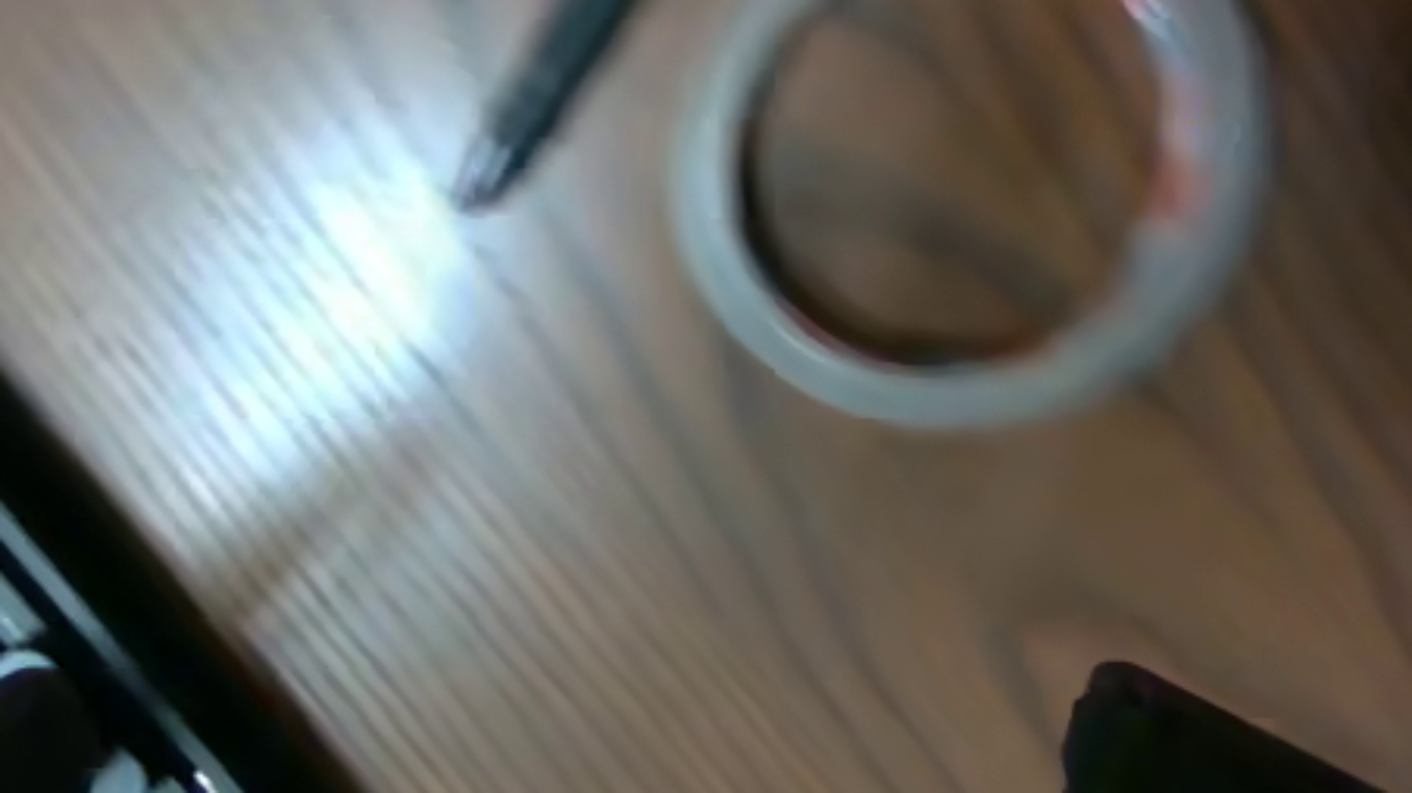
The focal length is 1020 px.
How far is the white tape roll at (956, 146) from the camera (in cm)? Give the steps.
Real size ≈ 10.1 cm
Opposite edges: (676, 146), (1266, 146)
Size in the image = 1266 - 676 = 590 px
Distance from the camera = focal length * real size / size in the image = 1020 * 10.1 / 590 = 17.5 cm
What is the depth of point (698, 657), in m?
0.220
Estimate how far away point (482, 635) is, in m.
0.229
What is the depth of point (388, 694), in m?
0.239
